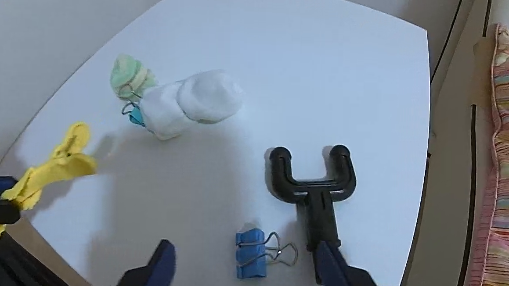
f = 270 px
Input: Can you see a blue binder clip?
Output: yep
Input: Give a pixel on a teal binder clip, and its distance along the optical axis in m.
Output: (137,117), 0.189 m
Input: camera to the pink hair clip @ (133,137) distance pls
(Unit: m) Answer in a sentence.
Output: I don't see any pink hair clip in this image.
